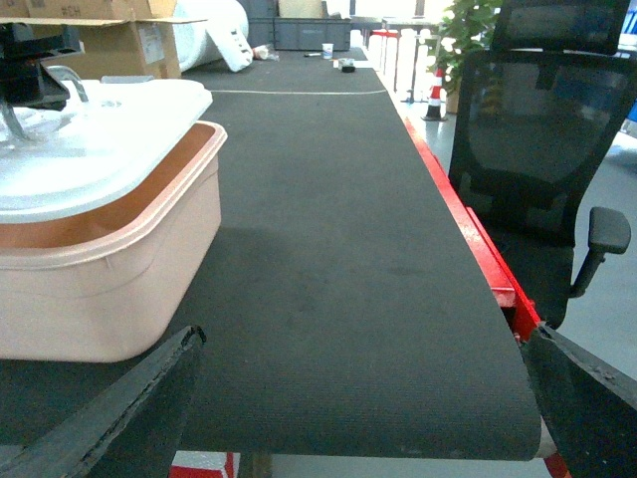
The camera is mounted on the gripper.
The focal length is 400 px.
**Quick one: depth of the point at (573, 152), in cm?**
117.8 centimetres

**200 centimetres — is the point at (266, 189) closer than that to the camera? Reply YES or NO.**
YES

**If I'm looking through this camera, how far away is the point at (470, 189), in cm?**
139.9 centimetres

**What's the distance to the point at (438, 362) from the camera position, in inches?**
15.0 inches

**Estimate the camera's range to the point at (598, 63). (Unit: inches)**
42.8 inches

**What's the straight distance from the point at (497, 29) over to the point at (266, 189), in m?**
0.945 metres

